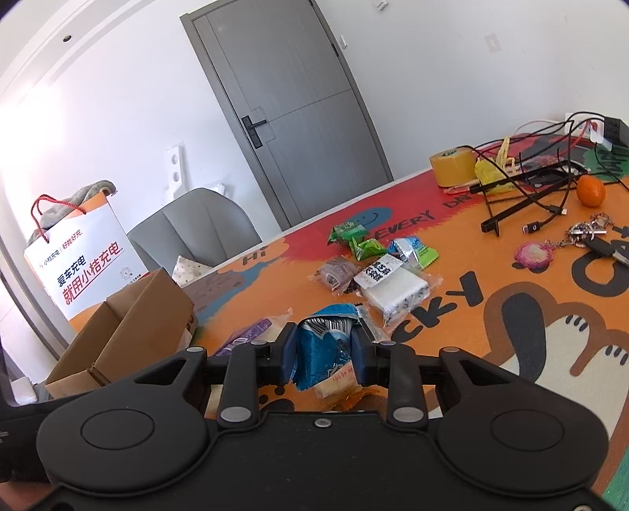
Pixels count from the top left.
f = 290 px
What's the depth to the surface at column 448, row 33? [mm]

It's roughly 672 mm from the lens.

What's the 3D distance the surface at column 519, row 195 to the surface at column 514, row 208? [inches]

It comes to 2.3 in.

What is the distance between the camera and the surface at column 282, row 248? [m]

Looks like 0.527 m.

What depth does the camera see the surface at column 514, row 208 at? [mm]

303 mm from the camera.

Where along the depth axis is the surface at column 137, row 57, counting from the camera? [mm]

I'd say 1357 mm.

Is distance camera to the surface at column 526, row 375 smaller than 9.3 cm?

No

